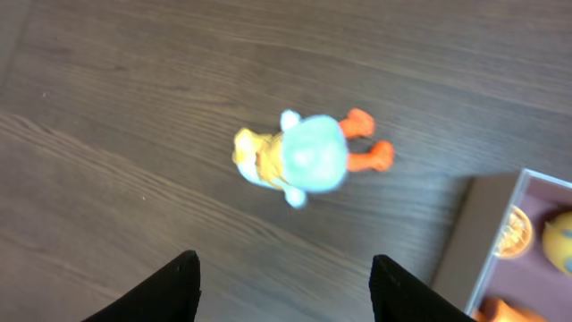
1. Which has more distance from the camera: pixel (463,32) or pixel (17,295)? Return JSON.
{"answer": "pixel (17,295)"}
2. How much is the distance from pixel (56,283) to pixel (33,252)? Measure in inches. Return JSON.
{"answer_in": 2.4}
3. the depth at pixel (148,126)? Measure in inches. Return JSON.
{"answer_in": 15.6}
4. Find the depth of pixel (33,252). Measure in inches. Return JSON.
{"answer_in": 16.5}
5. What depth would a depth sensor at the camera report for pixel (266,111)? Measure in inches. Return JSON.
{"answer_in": 14.2}
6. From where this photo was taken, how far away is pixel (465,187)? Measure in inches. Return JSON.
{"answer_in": 11.9}
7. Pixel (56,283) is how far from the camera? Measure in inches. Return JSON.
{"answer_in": 15.9}
